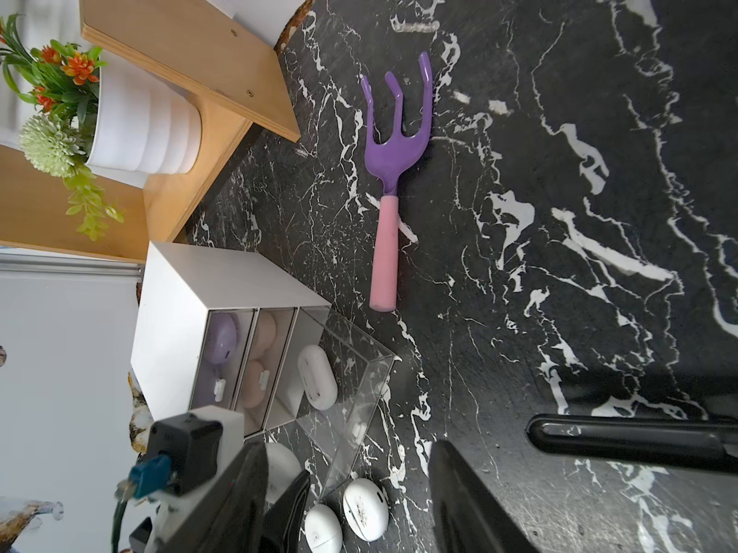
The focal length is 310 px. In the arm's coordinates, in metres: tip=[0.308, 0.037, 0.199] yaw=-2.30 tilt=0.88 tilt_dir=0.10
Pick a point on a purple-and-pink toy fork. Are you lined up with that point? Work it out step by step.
Purple-and-pink toy fork: at (390, 158)
Where the gripper would land, going straight down: (515, 369)
Error right in the image ≈ -0.100 m
Error up in the image ≈ 0.179 m
Image right, in the arm's axes = (cos(yaw), sin(yaw)) = (cos(-2.30), sin(-2.30)) = (-0.666, -0.746)
Image up, in the arm's axes = (-sin(yaw), cos(yaw)) = (0.746, -0.666)
Move = error right × image right + error up × image up = -0.100 × (-0.666, -0.746) + 0.179 × (0.746, -0.666) = (0.200, -0.045) m
New position = tip + move = (0.308, 0.037) + (0.200, -0.045) = (0.508, -0.008) m
Length of the move = √(0.200² + (-0.045)²) = 0.205 m
Lined up (within 0.02 m)? 0.205 ≥ 0.02, so no
